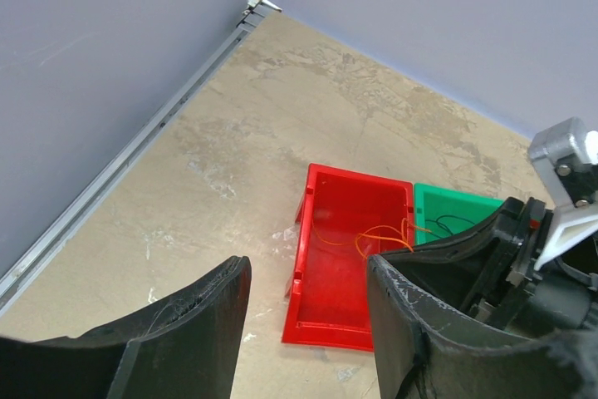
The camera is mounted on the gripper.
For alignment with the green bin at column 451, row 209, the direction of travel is right.
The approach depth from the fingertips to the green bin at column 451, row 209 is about 8 inches.
